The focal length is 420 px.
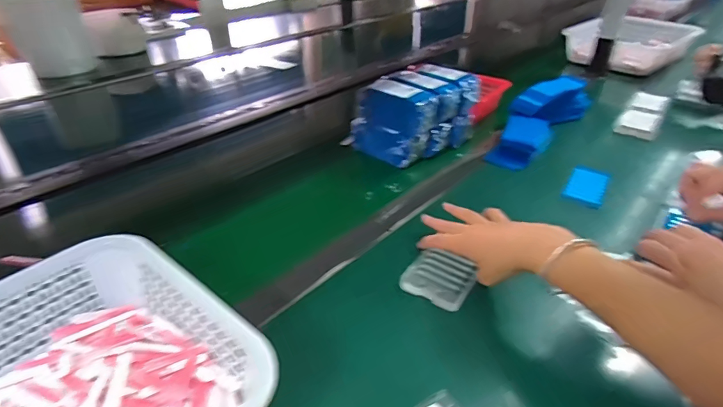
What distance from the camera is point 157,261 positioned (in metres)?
0.402

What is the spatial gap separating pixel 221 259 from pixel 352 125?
0.321 metres

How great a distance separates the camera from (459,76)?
2.398ft

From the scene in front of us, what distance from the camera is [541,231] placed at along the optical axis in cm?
40.8

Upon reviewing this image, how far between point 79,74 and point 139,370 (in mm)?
1095

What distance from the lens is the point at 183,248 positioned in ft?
1.960

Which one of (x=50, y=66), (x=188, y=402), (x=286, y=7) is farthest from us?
(x=286, y=7)

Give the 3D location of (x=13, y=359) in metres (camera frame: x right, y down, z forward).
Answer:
(-0.317, 0.142, 0.382)

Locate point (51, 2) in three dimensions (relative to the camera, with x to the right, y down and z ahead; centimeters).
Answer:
(-76.6, -49.7, 103.5)

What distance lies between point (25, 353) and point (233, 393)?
0.691ft

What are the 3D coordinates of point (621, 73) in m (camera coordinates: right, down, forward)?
(0.655, -0.328, 1.054)

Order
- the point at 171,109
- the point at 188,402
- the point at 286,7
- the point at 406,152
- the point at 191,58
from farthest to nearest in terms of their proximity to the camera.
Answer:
1. the point at 286,7
2. the point at 191,58
3. the point at 171,109
4. the point at 406,152
5. the point at 188,402

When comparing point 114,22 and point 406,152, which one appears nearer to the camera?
point 406,152

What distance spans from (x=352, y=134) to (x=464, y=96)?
20.5cm

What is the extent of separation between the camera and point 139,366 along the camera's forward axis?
357mm

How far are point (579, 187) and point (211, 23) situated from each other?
1.517 meters

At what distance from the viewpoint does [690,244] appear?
0.452 metres

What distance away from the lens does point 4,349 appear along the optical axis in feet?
1.228

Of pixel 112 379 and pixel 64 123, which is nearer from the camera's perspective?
pixel 112 379

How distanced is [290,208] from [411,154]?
219 millimetres

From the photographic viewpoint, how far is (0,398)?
358 mm

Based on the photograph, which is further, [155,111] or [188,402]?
[155,111]

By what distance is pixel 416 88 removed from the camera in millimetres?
682
